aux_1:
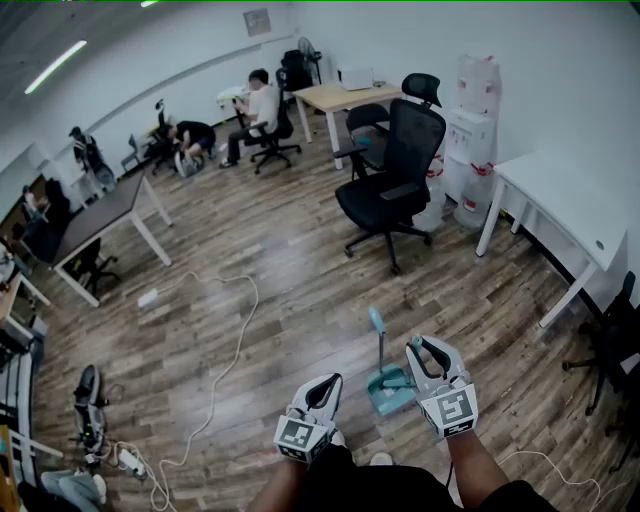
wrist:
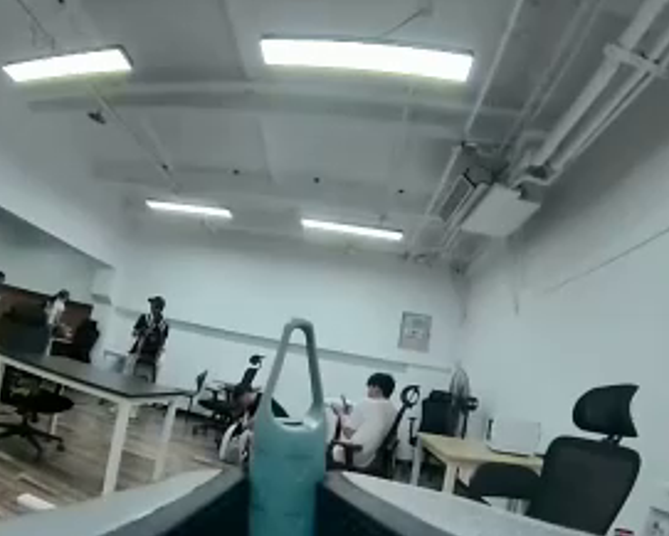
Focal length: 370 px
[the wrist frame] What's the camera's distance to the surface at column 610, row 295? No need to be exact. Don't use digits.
Seven feet.
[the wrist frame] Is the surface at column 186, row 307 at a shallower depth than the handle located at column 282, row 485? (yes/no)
No.
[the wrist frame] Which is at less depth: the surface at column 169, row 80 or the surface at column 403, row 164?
The surface at column 169, row 80.
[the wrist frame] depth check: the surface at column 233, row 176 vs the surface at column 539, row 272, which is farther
The surface at column 233, row 176.
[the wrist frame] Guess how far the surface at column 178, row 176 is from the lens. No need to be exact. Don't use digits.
Fifteen feet.
